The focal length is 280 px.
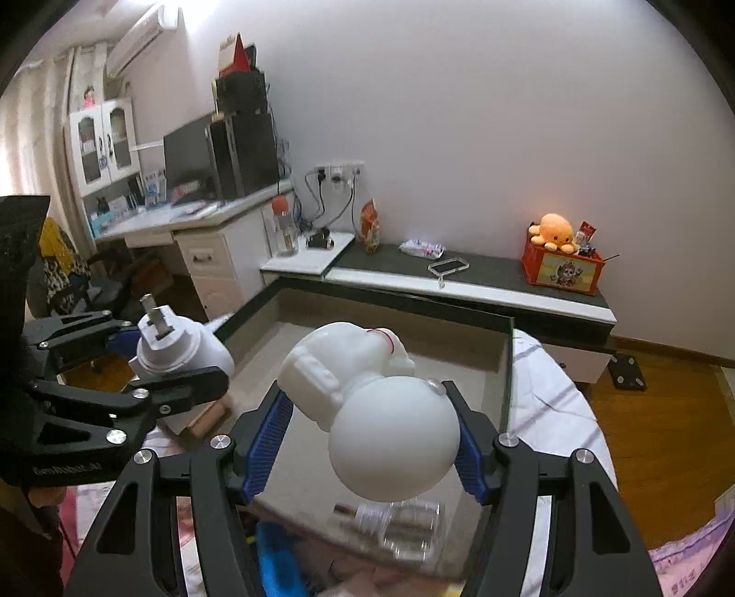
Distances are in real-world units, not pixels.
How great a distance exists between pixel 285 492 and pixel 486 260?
3.896ft

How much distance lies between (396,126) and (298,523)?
1245 mm

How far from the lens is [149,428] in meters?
0.083

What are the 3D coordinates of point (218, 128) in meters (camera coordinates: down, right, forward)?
(-0.746, -0.573, 0.844)

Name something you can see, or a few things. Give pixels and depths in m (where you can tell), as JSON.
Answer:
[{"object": "white-covered round table", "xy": [551, 395], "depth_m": 0.231}, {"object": "orange toy crate", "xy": [563, 267], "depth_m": 0.873}, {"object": "low dark bench", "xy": [483, 276], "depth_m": 1.026}, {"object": "white desk", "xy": [202, 230], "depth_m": 0.922}, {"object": "clear plastic jar", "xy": [395, 528]}]

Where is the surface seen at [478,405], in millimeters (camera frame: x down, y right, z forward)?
(83, 107, 235)

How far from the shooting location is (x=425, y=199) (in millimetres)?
1133

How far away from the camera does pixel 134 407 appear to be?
8.0 centimetres

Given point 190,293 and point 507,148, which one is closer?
point 507,148

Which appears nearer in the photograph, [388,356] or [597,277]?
[388,356]

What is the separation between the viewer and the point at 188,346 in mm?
116

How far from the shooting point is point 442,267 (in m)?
1.083

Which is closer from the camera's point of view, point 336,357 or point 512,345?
point 336,357

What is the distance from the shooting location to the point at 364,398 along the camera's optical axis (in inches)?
3.34

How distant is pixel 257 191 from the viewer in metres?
1.081

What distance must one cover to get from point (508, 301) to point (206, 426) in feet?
3.099

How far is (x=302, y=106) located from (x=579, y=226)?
134.8 cm

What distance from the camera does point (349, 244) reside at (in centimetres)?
128.1
